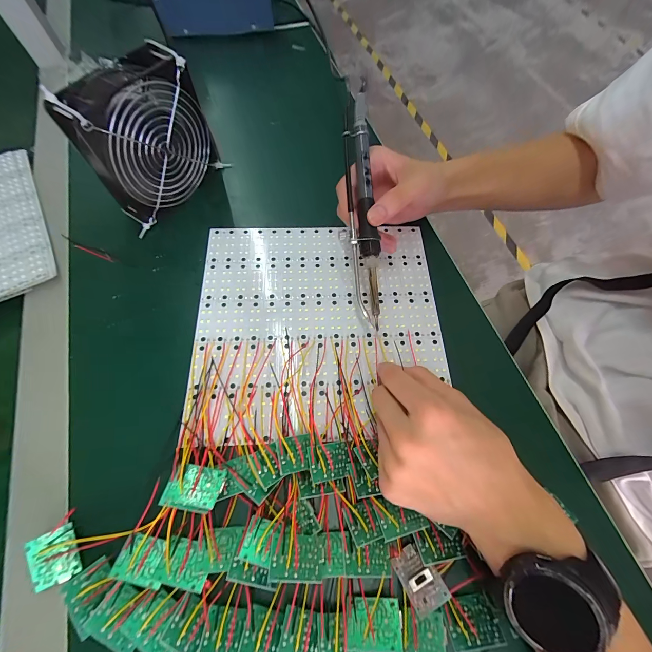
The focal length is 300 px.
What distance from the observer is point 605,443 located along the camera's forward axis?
341mm

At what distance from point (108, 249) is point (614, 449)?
0.601 m

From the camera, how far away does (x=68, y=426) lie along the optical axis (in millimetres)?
262

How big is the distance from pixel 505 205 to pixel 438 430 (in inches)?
12.30

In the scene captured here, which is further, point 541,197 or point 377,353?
point 541,197

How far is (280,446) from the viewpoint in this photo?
0.751 ft

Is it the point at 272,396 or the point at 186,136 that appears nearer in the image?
the point at 272,396

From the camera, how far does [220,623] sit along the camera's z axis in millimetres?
196

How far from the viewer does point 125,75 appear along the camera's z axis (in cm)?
25.0

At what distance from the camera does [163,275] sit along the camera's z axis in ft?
1.030

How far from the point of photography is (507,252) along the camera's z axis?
128.9 cm

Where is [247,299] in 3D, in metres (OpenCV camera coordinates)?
(-0.080, -0.027, 0.305)

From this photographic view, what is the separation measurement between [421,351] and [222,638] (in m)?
0.254

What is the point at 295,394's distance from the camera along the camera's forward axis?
0.269 m

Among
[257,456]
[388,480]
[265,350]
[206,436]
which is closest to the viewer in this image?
[388,480]

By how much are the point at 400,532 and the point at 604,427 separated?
0.303 meters

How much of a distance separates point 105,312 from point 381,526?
31.1 centimetres

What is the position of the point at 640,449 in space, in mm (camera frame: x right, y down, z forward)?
(334, 131, 318)

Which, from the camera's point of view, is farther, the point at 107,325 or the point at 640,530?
the point at 640,530

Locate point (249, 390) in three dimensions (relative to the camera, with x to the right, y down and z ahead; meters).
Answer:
(-0.068, 0.058, 0.268)

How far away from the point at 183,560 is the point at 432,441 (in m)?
0.190

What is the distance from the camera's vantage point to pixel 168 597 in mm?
203

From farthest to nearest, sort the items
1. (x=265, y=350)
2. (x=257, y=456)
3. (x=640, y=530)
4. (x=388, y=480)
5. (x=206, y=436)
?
(x=640, y=530) → (x=265, y=350) → (x=206, y=436) → (x=257, y=456) → (x=388, y=480)
